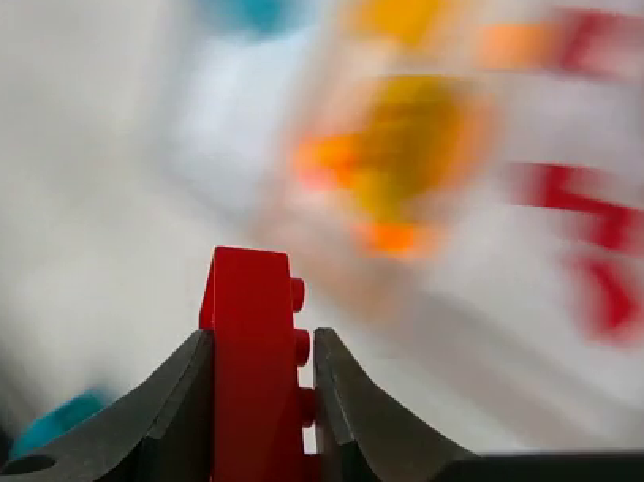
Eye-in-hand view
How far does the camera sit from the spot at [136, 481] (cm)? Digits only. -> 6.8
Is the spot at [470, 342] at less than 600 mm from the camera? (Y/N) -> Y.
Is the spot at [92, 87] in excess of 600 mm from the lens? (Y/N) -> N.
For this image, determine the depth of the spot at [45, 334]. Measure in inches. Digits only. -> 17.6
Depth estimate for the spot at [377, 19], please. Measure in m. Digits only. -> 0.272
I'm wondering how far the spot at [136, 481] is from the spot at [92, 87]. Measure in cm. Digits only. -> 36.5
